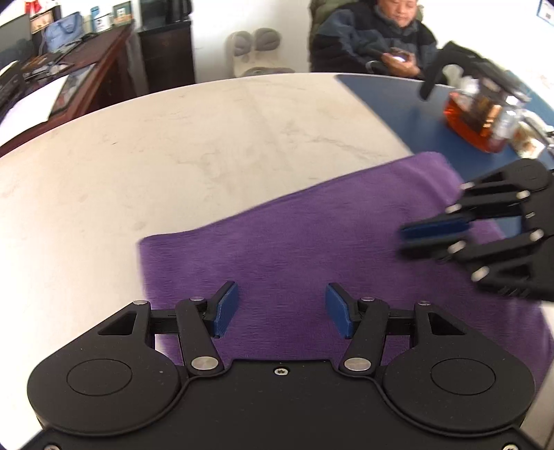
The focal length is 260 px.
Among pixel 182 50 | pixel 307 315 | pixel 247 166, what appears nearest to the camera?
pixel 307 315

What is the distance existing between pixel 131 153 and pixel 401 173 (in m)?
0.26

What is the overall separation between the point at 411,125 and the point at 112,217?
0.35m

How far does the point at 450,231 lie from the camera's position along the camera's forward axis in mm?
162

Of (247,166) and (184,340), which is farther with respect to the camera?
(247,166)

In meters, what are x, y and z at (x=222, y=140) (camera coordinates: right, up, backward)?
(-0.057, 0.084, -0.238)

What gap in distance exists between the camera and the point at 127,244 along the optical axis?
0.17 meters

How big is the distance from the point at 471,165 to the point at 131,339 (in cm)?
36.8

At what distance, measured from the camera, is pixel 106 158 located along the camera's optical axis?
215 millimetres

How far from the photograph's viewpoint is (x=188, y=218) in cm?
18.5

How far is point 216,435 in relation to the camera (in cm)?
3.7

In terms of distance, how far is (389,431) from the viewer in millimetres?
37

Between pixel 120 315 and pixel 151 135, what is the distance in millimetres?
217

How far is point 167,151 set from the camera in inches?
8.88

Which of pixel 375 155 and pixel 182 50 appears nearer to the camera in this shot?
pixel 375 155

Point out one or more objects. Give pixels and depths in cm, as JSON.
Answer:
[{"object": "seated person", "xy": [378, 38], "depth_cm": 73.2}]

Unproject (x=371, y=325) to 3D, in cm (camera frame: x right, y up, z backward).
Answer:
(3.0, -3.3, -7.9)

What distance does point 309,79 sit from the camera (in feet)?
1.09
